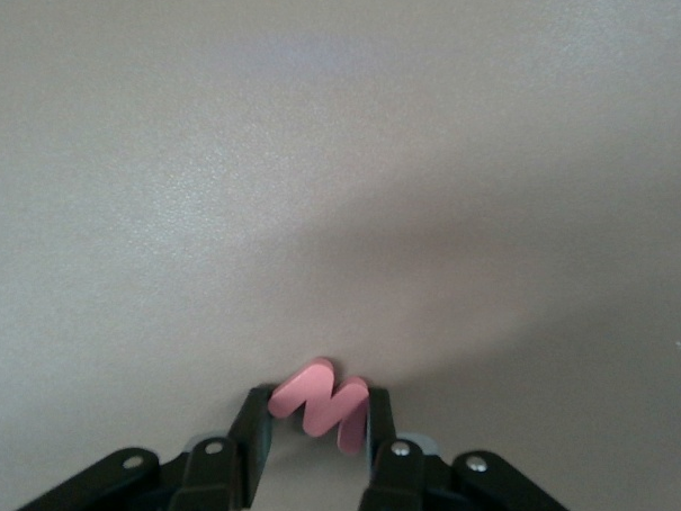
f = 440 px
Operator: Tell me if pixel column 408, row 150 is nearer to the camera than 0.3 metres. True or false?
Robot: true
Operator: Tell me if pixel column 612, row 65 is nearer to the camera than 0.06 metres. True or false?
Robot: false
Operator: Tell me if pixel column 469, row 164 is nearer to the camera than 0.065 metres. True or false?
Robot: false
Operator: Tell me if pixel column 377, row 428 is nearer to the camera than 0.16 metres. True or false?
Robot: true
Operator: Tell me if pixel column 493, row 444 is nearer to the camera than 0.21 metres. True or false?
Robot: true
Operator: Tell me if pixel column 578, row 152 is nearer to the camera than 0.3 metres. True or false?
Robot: true
